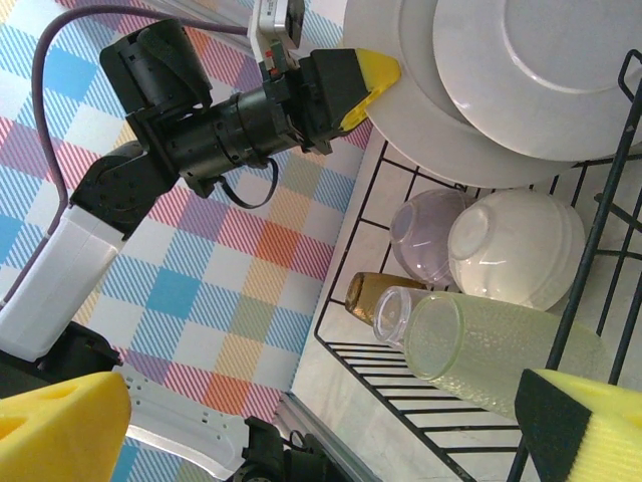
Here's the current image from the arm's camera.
From this vantage point, how far off is the spot at pixel 104,198? roughly 33.5 cm
From this vantage point, how far off is the spot at pixel 286,230? roughly 91.2 cm
From this vantage point, how far off is the spot at pixel 298,107? roughly 30.3 cm
From this vantage point, how far off is the spot at pixel 15,391? roughly 38.4 cm
From this vantage point, how far off is the spot at pixel 387,234? roughly 67.3 cm
From this vantage point, how far off is the spot at pixel 527,468? roughly 30.2 cm
